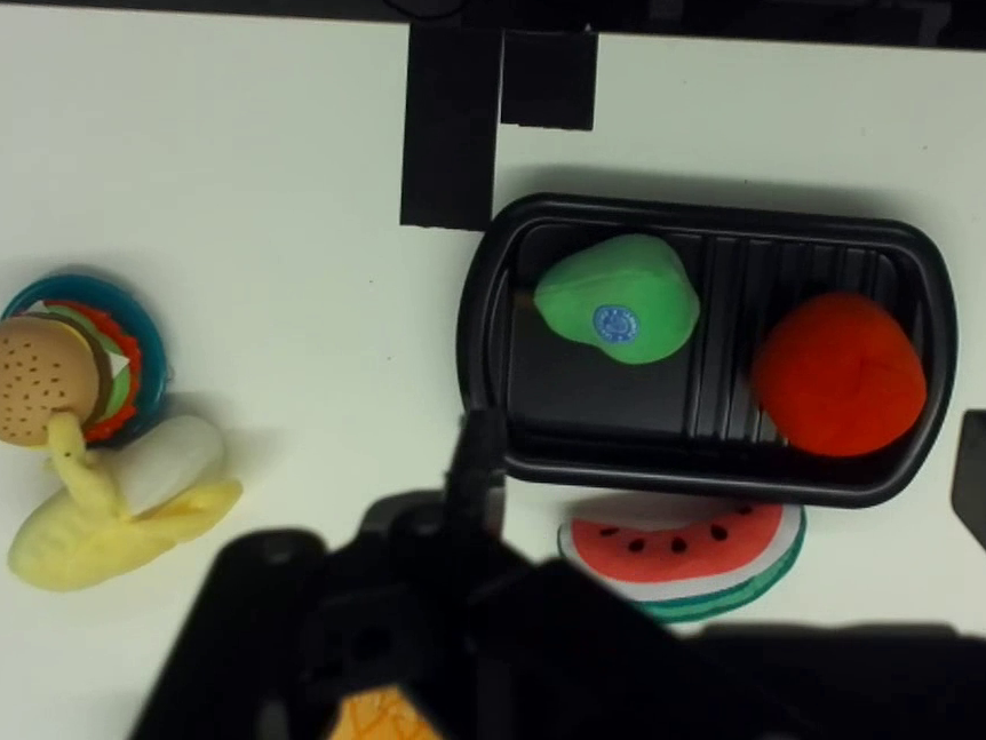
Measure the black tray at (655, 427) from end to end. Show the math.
True size ≈ 25.7 cm
Opposite edges: (458, 331), (953, 371)
Size in the image = √((953 - 458)² + (371 - 331)²) = 497 px
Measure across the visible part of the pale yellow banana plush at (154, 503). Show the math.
True size ≈ 9.1 cm
Opposite edges: (47, 501), (231, 506)
Size in the image = √((231 - 47)² + (506 - 501)²) = 184 px
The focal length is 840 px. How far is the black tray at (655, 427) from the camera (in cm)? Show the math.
Depth = focal length · true size / size in the image = 840 · 25.7 / 497 = 43.4 cm
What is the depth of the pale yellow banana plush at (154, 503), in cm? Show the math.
Depth = focal length · true size / size in the image = 840 · 9.1 / 184 = 41.5 cm
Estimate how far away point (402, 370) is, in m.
0.473
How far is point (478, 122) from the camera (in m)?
0.451
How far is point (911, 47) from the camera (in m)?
0.440
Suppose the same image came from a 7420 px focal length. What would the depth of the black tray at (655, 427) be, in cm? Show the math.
Depth = focal length · true size / size in the image = 7420 · 25.7 / 497 = 383.7 cm
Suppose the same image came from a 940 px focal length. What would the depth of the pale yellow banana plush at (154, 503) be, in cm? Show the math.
Depth = focal length · true size / size in the image = 940 · 9.1 / 184 = 46.5 cm
